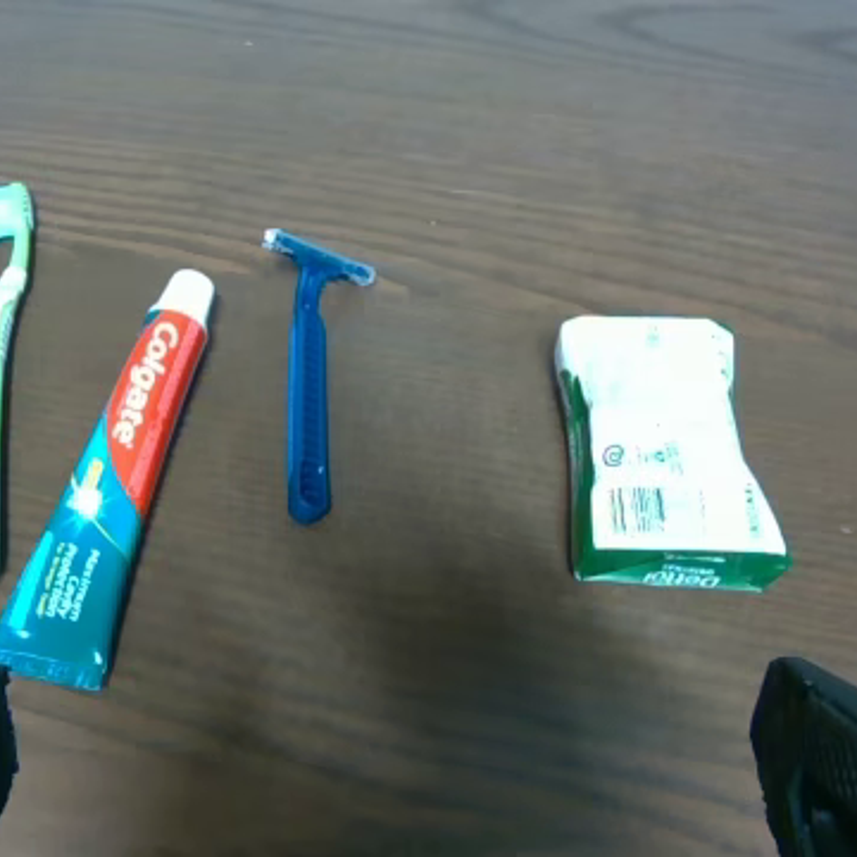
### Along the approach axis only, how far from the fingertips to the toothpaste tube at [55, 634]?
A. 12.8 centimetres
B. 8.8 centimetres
B.

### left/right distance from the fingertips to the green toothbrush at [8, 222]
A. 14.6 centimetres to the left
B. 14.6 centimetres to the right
A.

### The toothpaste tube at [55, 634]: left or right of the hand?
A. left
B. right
A.

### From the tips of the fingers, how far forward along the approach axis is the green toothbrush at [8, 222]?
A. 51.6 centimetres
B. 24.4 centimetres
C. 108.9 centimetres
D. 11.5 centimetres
B.

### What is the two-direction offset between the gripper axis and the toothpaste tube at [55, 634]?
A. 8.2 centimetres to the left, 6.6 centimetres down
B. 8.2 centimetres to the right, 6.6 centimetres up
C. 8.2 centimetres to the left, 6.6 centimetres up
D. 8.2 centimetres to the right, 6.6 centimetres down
A.

